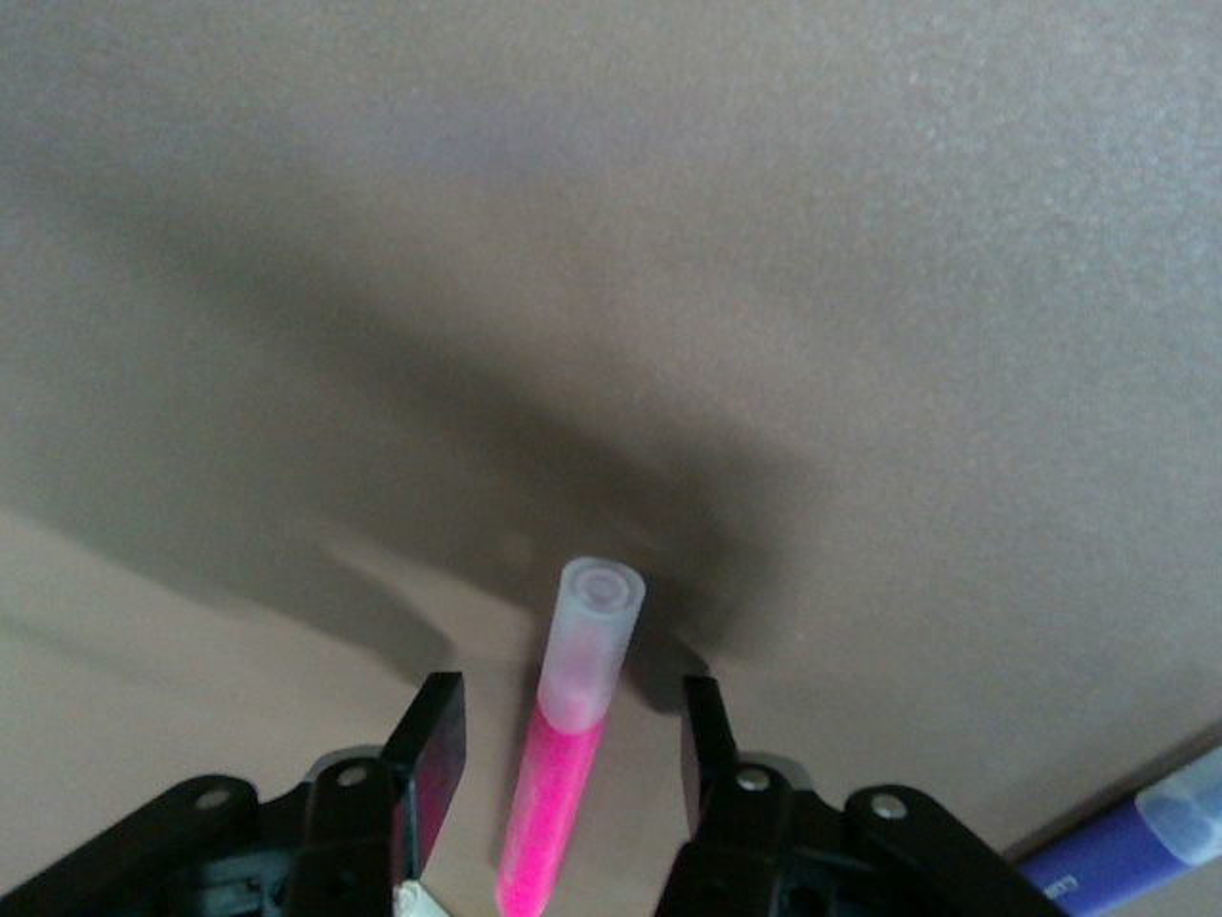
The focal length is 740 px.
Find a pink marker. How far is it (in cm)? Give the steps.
Position in the image: (560, 776)
Endpoints: (528, 732), (597, 747)
Span in the image = √((597 - 528)² + (747 - 732)²) = 71 px
True span ≈ 1.5 cm
Depth = focal length · true span / span in the image = 740 · 1.5 / 71 = 15.6 cm
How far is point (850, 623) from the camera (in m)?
0.14
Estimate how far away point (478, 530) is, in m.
0.13
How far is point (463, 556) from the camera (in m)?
0.14
